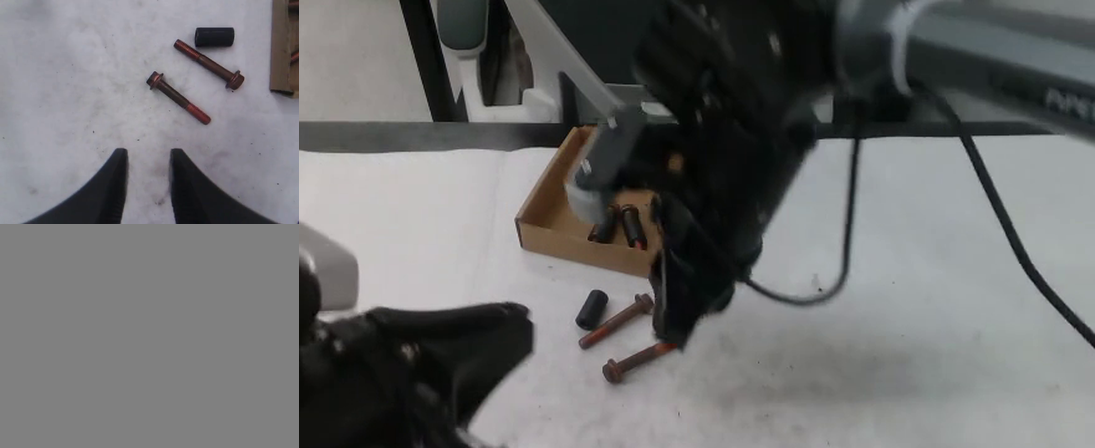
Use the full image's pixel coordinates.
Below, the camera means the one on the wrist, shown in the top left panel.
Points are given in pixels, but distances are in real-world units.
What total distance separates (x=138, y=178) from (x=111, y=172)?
5.63 inches

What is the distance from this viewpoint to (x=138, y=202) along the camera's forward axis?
0.225 metres

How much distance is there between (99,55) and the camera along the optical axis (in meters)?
0.221

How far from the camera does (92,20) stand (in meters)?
0.220

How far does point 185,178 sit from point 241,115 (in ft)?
0.506

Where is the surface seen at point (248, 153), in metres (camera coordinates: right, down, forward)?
(0.095, 0.050, 0.222)

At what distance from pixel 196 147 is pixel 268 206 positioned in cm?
9.0

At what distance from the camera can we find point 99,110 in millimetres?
223

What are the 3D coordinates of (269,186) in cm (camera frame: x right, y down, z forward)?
(11.6, 8.2, 22.3)

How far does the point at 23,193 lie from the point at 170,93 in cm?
17.5

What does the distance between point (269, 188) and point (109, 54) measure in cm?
20.2

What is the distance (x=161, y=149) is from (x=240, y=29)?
0.137 m

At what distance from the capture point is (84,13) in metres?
0.220

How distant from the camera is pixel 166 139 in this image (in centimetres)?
22.3

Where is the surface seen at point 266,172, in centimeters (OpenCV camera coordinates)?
(11.3, 6.8, 22.2)

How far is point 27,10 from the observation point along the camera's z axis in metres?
0.221

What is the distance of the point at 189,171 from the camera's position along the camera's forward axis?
0.091m

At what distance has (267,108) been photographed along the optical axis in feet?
0.723
